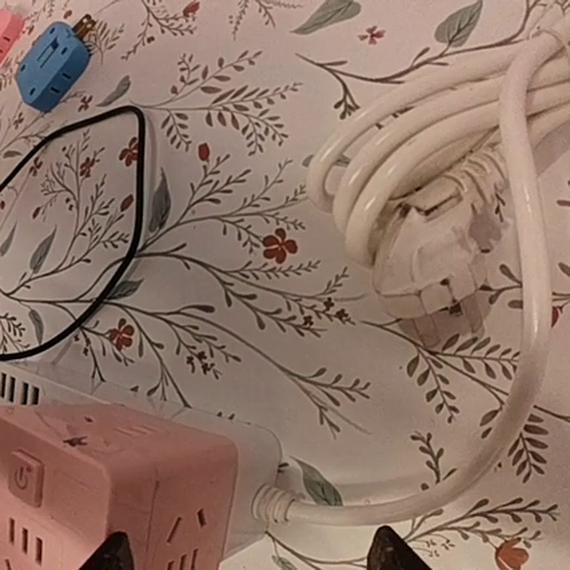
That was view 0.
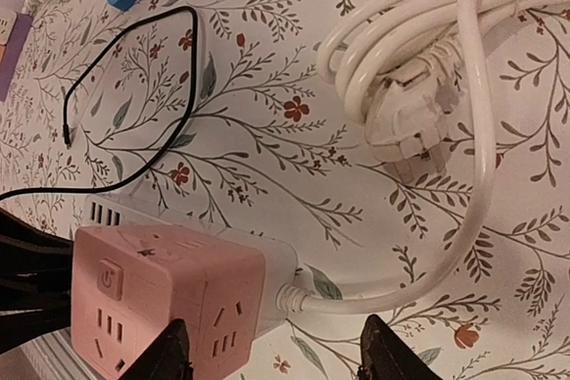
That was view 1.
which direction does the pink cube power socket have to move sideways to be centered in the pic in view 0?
right

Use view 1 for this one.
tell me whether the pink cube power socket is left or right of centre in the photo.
left

